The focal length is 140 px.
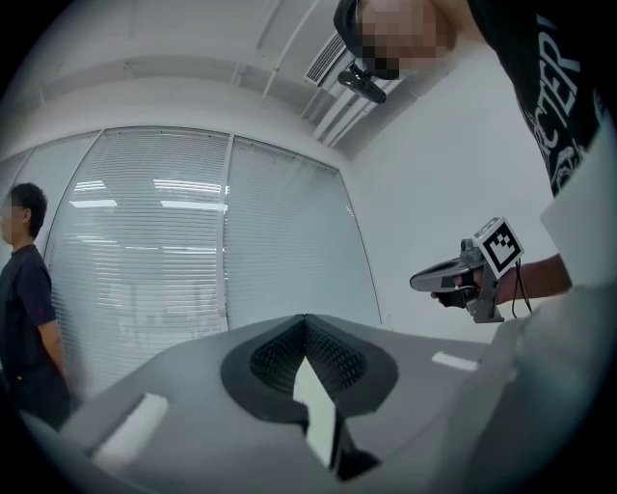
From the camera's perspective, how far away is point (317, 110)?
1532 millimetres

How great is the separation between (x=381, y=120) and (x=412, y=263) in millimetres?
1800

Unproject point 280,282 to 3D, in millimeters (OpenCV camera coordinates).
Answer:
(-148, 188, 736)

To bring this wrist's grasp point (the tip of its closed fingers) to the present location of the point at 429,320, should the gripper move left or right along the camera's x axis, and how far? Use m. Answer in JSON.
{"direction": "right", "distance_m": 0.919}

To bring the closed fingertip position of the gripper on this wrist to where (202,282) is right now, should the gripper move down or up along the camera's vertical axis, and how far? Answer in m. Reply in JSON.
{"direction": "down", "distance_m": 0.103}

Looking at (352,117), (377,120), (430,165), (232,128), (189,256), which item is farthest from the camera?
(377,120)

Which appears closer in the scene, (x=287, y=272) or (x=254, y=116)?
(x=287, y=272)

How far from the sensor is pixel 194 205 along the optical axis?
0.61 metres

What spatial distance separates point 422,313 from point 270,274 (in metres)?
1.16

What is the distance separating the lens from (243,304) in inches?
23.80

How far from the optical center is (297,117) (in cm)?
147.4

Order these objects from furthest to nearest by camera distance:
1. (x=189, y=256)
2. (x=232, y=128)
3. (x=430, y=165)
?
(x=430, y=165) > (x=232, y=128) > (x=189, y=256)

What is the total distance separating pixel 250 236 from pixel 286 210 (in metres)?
0.31

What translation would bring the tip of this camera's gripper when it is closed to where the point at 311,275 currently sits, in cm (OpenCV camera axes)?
(1.2, 12.2, 74.4)

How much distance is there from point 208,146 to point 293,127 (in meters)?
1.00

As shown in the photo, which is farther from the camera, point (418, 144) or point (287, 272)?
point (418, 144)

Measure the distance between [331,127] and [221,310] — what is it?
6.682 feet

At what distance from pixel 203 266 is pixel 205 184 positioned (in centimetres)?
45.5

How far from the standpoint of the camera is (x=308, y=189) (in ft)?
3.63

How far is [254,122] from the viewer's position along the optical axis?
105.2 centimetres

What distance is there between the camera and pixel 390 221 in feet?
4.06

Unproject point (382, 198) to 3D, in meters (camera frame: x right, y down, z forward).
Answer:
(0.740, -0.481, 1.333)

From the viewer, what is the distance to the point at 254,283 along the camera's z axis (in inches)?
26.26

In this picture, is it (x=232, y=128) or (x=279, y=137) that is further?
(x=279, y=137)

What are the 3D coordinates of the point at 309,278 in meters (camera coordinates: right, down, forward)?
(0.008, 0.190, 0.841)

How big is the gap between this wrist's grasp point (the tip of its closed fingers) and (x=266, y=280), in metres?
0.64

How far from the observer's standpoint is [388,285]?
116.4 cm
